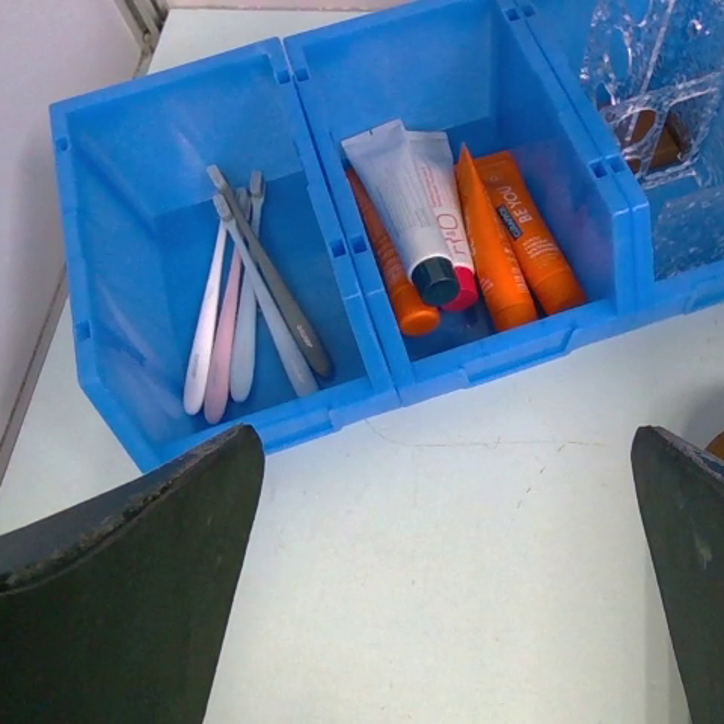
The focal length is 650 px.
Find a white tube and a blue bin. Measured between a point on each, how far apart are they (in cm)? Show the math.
White tube: at (377, 150), depth: about 47.7 cm
Blue bin: at (204, 113), depth: about 44.1 cm
Offset across the image: about 11.5 cm
Depth offset = 47.7 - 44.1 = 3.6 cm
Distance = sqrt(offset across the image^2 + depth offset^2) = sqrt(11.5^2 + 3.6^2) = 12.1 cm
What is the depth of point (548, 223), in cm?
47.0
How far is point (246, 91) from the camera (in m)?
0.437
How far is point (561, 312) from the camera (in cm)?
39.5
